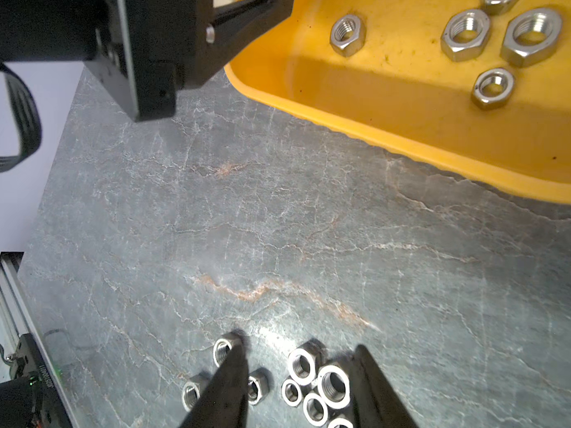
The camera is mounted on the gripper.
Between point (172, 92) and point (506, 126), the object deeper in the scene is point (506, 126).
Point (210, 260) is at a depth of 0.261 meters.
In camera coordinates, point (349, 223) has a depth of 0.193 meters.
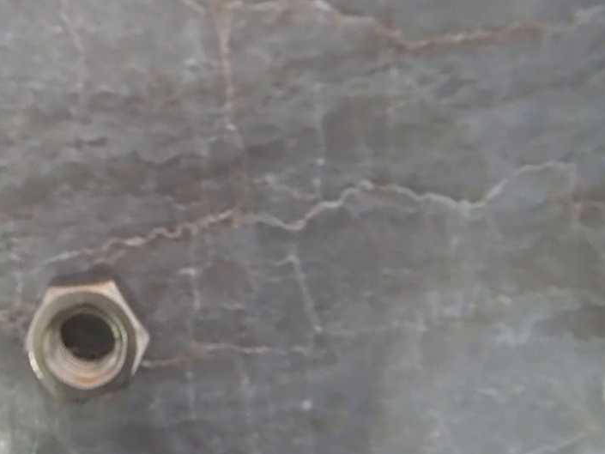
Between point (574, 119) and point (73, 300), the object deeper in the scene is point (574, 119).
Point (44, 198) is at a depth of 0.078 meters.
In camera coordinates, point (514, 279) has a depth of 0.101 meters.
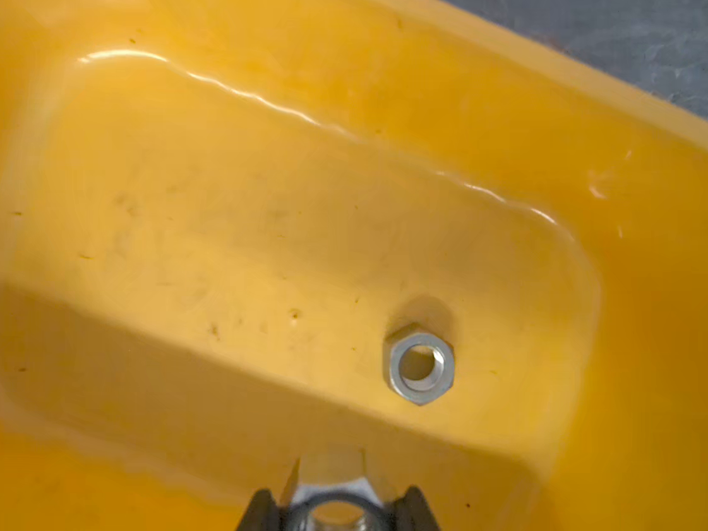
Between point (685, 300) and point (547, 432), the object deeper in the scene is point (547, 432).
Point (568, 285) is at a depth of 0.168 meters.
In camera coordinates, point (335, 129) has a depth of 0.156 meters.
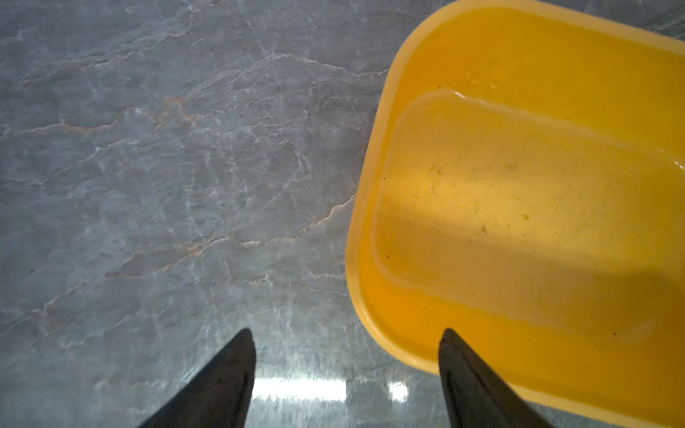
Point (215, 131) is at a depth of 0.174 meters.
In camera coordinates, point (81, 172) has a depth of 0.175 meters.
